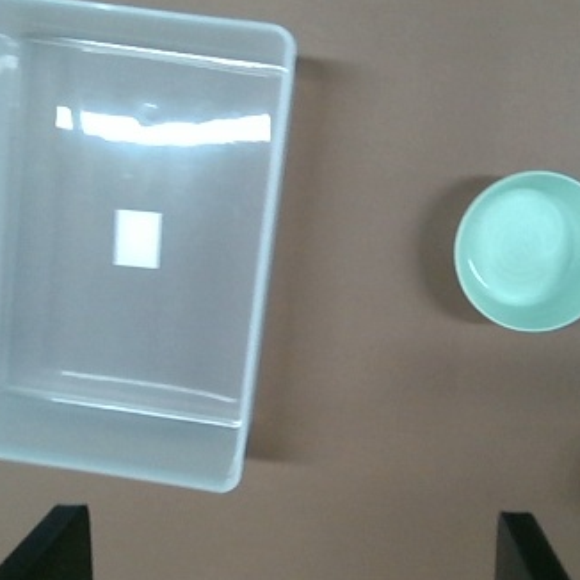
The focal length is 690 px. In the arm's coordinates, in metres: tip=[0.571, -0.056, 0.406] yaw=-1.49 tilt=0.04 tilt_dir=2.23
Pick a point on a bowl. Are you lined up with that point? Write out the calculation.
Bowl: at (538, 248)
Where the gripper would land: (341, 311)
Gap right in the picture ≈ 0.160 m
Gap up in the picture ≈ 0.050 m
Picture right, in the arm's axes = (cos(yaw), sin(yaw)) = (cos(-1.49), sin(-1.49)) = (0.081, -0.997)
Picture up, in the arm's axes = (-sin(yaw), cos(yaw)) = (0.997, 0.081)
Move = gap right × picture right + gap up × picture up = 0.160 × (0.081, -0.997) + 0.050 × (0.997, 0.081) = (0.063, -0.155) m
Target = tip + move = (0.571, -0.056) + (0.063, -0.155) = (0.634, -0.211) m
Length of the move = √(0.063² + (-0.155)²) = 0.167 m
Lined up (within 0.02 m)? 0.167 ≥ 0.02, so no
